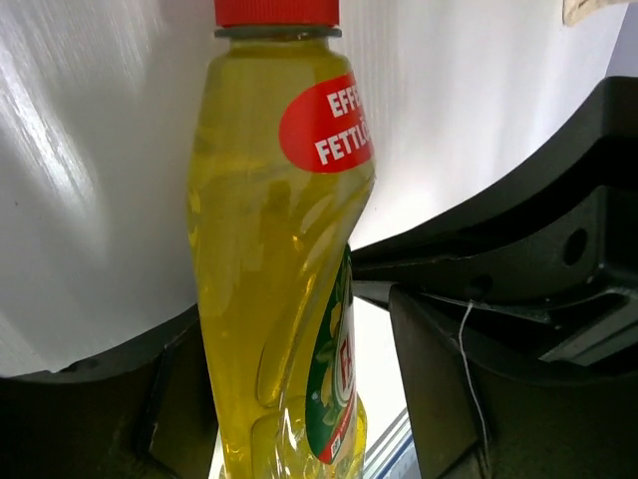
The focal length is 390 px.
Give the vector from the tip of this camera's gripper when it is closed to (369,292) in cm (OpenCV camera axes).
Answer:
(2.2, 0.1, 1.2)

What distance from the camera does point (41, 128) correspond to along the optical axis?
87 millimetres

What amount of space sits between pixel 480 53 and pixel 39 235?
22.4 cm

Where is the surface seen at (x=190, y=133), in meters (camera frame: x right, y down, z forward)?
(-0.038, -0.032, 0.113)

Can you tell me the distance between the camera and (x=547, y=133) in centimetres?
35.5

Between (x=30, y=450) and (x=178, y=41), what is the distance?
0.311ft

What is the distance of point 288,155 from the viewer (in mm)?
77

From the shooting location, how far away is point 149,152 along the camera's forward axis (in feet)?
0.348

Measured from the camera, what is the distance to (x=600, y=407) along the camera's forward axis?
4.4 cm

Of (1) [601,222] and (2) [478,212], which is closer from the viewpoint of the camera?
(1) [601,222]

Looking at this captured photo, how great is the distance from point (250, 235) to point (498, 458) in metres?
0.060

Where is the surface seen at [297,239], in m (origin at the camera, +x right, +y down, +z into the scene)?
(-0.005, -0.001, 0.078)

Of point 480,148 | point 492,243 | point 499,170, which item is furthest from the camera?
point 499,170

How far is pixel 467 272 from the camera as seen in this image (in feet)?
0.369

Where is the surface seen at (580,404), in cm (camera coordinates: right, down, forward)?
(3.1, 1.9, 4.6)

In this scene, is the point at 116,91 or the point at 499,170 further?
the point at 499,170

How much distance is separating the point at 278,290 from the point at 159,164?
2.29 inches

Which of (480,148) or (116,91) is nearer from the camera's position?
(116,91)

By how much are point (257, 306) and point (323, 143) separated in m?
0.036

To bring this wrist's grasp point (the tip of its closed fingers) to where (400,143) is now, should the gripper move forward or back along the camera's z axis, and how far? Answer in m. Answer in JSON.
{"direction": "forward", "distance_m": 0.042}

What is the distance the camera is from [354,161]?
0.271ft

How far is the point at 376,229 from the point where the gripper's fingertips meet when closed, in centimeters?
6.9

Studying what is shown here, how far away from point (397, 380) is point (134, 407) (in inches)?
11.12

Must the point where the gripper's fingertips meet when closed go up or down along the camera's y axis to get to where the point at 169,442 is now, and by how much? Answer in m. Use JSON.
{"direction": "down", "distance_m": 0.023}

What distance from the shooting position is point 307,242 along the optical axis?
7.9 centimetres

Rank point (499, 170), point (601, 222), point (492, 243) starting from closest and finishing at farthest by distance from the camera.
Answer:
point (601, 222) < point (492, 243) < point (499, 170)

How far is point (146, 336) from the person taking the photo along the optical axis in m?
0.092
